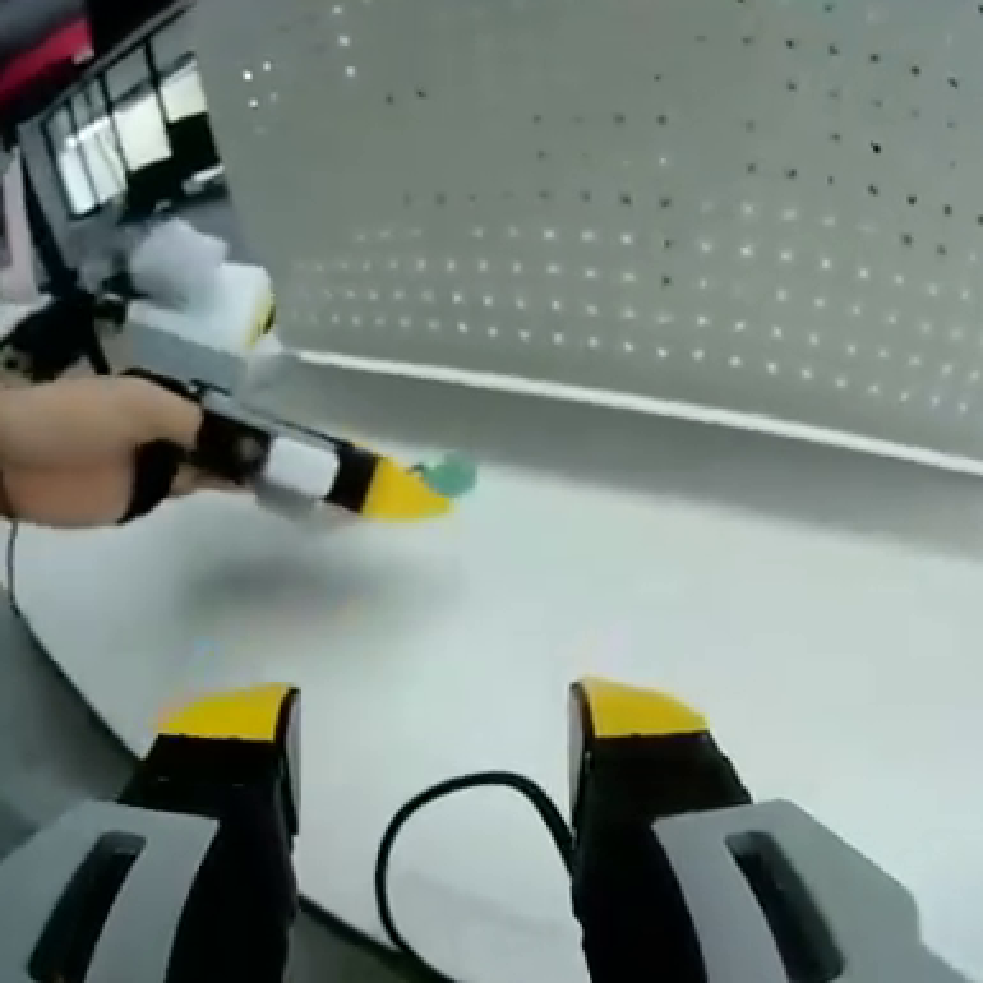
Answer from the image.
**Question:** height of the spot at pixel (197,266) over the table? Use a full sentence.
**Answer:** The spot at pixel (197,266) is 0.180 metres above the table.

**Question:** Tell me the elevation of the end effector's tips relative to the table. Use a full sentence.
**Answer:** To bring its tips level with the table, the hand must descend 0.111 metres.

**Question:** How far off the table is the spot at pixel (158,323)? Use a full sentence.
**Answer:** The spot at pixel (158,323) is 0.163 metres above the table.

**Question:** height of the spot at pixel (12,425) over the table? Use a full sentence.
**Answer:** Relative to the table, the height of the spot at pixel (12,425) is 0.161 metres.

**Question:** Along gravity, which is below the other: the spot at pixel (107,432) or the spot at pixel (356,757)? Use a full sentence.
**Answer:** The one that's lower is the spot at pixel (356,757).

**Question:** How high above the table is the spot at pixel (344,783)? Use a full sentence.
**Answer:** Relative to the table, the height of the spot at pixel (344,783) is 0.000 metres.

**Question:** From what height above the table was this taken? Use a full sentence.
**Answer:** The camera is 0.231 metres above the table.

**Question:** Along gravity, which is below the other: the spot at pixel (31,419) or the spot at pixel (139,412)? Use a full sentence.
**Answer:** Of the spot at pixel (31,419) and the spot at pixel (139,412), the spot at pixel (139,412) is lower.

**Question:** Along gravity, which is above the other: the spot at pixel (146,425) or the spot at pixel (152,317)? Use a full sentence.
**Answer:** The one that's higher is the spot at pixel (152,317).

